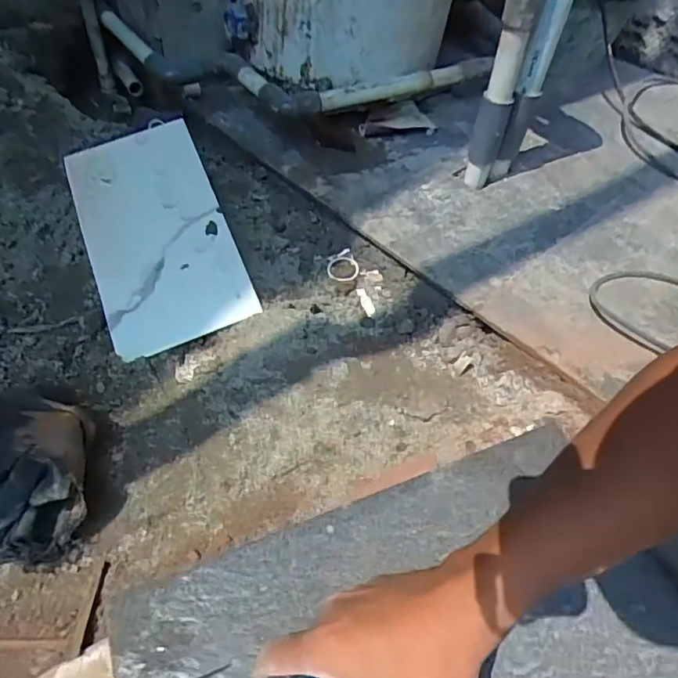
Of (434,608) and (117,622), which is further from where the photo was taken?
(117,622)

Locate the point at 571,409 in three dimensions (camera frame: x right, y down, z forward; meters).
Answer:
(0.246, 0.074, 0.576)

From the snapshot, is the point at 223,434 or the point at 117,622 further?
the point at 223,434

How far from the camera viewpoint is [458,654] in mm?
277

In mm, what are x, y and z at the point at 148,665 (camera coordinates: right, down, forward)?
(-132, 227, 379)

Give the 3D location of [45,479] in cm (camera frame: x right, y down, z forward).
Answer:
(-26.0, 12.4, 48.2)

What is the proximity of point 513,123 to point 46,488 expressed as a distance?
2.307ft

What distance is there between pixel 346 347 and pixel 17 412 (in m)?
0.338

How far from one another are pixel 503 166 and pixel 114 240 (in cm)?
54.5

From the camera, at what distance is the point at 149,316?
63.6 centimetres

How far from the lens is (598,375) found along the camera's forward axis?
57.4cm

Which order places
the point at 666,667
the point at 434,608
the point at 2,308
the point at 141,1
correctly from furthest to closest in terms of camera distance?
the point at 141,1 → the point at 2,308 → the point at 666,667 → the point at 434,608

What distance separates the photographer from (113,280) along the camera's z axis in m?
0.647

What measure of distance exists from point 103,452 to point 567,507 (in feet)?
1.475

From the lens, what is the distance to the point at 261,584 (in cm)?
40.9

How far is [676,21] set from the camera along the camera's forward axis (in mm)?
1099

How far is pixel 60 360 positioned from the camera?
1.989ft

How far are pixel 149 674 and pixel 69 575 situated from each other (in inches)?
6.79

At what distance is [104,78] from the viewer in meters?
1.029

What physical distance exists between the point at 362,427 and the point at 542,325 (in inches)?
9.37

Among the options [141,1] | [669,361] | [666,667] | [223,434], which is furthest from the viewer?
[141,1]

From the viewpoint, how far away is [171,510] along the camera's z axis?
0.530 metres

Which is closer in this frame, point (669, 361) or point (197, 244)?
point (669, 361)
